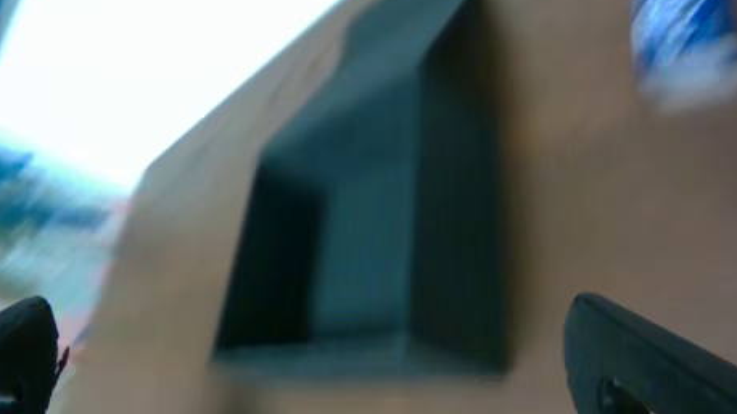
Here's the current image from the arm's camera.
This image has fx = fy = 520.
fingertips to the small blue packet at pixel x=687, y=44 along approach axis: 193 millimeters.
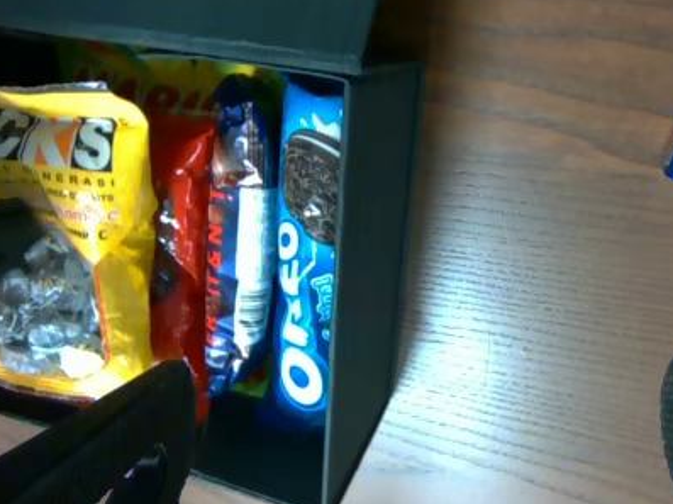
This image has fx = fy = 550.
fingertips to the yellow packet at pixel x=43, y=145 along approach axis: 116 millimeters.
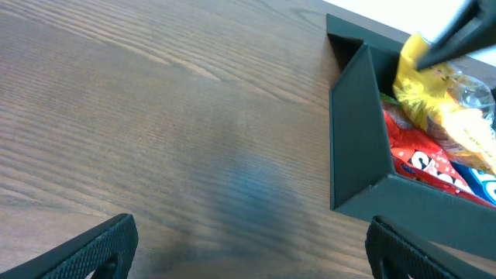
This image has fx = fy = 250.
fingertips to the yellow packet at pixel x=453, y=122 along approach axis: 149 millimeters.
